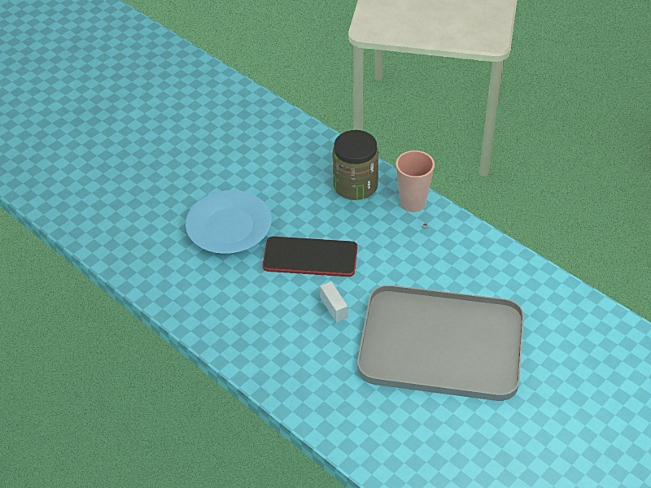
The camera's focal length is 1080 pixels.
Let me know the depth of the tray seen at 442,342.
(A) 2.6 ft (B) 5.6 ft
B
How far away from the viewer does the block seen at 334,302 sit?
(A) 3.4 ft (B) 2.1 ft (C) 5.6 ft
C
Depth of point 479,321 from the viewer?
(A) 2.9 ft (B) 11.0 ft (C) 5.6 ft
C
